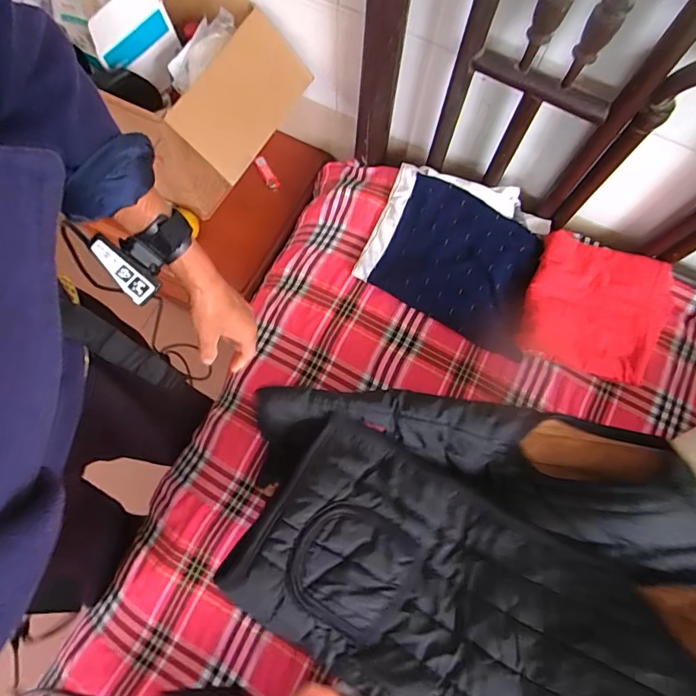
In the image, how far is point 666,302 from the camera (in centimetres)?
73.1

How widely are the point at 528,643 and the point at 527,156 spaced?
0.688m

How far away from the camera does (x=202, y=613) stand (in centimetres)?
62.9

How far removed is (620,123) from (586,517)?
1.541 feet

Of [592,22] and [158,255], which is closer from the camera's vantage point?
[158,255]

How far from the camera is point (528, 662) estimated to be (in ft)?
1.634

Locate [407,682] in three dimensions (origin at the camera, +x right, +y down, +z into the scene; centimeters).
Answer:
(6.4, 36.1, 49.7)

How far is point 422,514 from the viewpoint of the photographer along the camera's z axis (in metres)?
0.572

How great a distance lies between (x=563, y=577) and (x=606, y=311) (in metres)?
0.413

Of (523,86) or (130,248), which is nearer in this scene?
(130,248)

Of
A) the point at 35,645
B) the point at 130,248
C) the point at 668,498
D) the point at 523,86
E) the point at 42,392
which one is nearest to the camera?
the point at 42,392

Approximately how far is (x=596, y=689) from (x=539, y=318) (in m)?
0.460

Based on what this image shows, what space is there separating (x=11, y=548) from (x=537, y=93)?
66.3cm

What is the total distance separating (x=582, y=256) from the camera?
73.0 centimetres

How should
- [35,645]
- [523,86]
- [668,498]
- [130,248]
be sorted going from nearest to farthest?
1. [130,248]
2. [668,498]
3. [523,86]
4. [35,645]

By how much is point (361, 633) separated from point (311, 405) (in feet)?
0.873

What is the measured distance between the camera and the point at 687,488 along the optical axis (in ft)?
1.547

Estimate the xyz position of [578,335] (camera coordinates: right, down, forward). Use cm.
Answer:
(36.0, -2.0, 71.8)

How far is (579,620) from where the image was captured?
492 millimetres

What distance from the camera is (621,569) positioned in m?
0.506

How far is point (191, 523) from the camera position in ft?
2.123

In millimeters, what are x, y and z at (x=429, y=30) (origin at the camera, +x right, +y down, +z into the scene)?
(110, -426, 618)

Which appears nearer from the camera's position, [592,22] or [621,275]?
[592,22]
